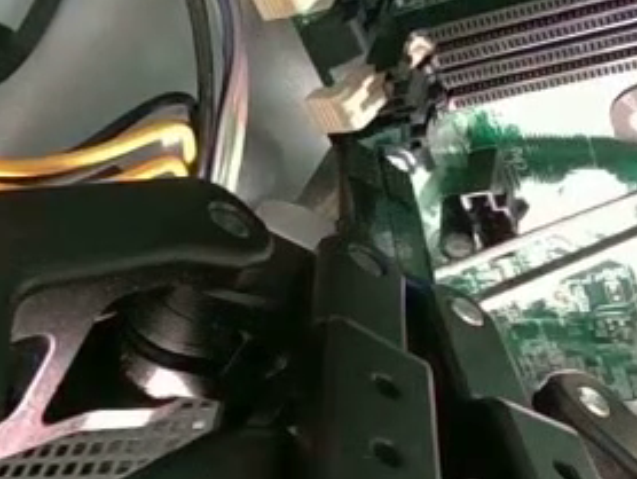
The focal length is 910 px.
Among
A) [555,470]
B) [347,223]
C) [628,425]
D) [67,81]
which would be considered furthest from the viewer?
[67,81]

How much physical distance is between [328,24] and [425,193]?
5.0 cm

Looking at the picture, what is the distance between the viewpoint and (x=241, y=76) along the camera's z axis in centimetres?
15.5

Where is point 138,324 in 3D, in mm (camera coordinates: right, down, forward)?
(-22, 10, 111)

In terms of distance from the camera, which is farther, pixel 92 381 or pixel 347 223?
pixel 347 223

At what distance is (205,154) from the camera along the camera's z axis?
5.96 inches

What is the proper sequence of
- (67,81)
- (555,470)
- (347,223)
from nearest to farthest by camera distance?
(555,470) → (347,223) → (67,81)

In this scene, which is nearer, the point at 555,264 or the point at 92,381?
the point at 92,381

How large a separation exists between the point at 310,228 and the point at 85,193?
48 millimetres

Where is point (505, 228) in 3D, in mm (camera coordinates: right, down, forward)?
(32, -2, 155)

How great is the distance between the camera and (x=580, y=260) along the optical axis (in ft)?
0.494

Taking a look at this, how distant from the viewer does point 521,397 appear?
0.116m

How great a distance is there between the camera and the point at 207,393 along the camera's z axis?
0.113 m

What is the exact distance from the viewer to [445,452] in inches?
4.33

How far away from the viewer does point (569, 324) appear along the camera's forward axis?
7.16 inches

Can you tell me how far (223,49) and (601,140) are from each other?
64 mm

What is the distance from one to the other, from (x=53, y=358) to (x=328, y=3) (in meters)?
0.062

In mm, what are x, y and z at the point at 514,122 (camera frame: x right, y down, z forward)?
(33, -19, 152)

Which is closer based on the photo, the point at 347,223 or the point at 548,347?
the point at 347,223

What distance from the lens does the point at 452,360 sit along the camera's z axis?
116 mm

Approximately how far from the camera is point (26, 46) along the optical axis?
177 millimetres
